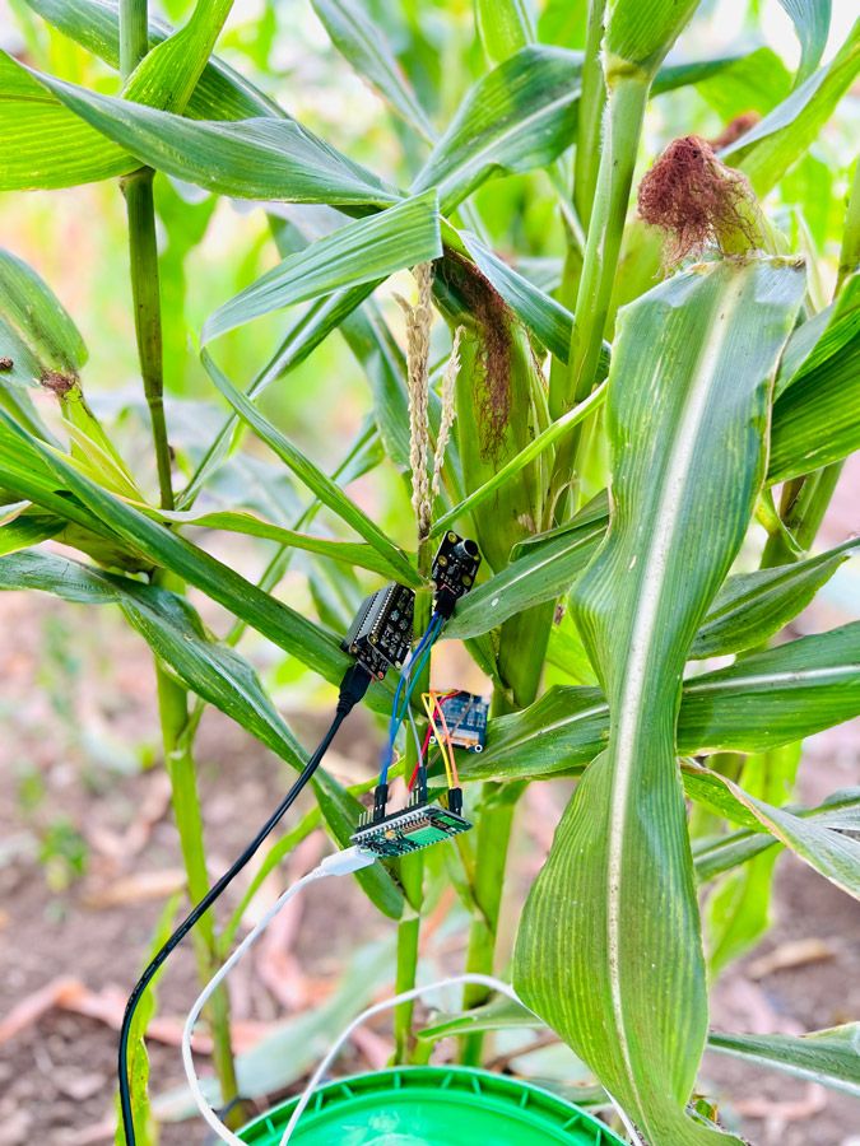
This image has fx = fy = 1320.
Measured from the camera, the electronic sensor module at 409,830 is 22.5 in away.
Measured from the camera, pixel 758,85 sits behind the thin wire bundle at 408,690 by 10.3 in.
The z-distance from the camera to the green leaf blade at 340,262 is 21.1 in.
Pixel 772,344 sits 20.8 in from the camera.
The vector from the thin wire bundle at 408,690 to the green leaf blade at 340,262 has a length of 7.7 in.
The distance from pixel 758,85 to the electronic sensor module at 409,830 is 22.4 in.
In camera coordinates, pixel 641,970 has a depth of 19.6 in.
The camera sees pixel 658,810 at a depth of 19.9 in.
